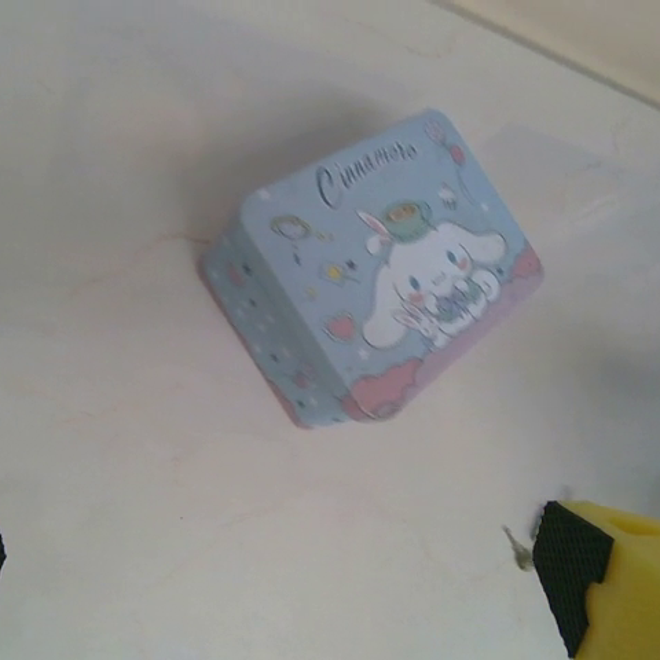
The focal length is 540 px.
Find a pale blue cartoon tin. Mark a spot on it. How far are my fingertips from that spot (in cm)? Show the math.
Where the fingertips would meet: at (264, 530), depth ≈ 9.4 cm
Pale blue cartoon tin: at (362, 268), depth ≈ 27.8 cm
Ahead = object depth − fingertip depth = 27.8 − 9.4 = 18.4 cm
Right of the fingertips ≈ 5.3 cm
Down from the fingertips ≈ -6.6 cm
Straight-line distance = √(ahead² + right² + down²) = √(18.4² + 5.3² + (-6.6)²) = 20.3 cm
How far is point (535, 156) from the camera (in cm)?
49.0
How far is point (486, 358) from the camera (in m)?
0.398
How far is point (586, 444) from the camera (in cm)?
41.6
